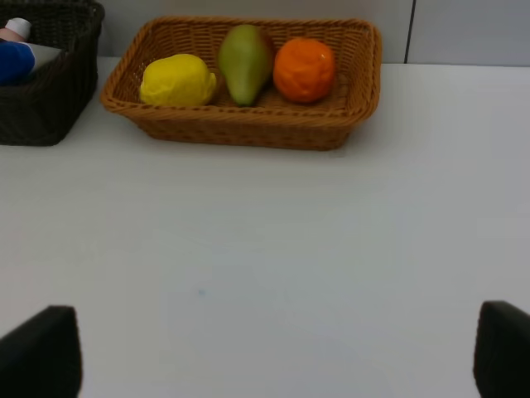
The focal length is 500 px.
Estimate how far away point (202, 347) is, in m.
0.41
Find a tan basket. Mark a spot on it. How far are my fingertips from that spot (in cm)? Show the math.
Where the fingertips would meet: at (282, 329), depth ≈ 12.0 cm
Tan basket: at (248, 124), depth ≈ 52.9 cm
Ahead = object depth − fingertip depth = 52.9 − 12.0 = 40.9 cm
Right of the fingertips ≈ -2.0 cm
Down from the fingertips ≈ -11.2 cm
Distance = √(ahead² + right² + down²) = √(40.9² + (-2.0)² + (-11.2)²) = 42.5 cm
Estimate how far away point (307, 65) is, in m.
0.56
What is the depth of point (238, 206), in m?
0.52
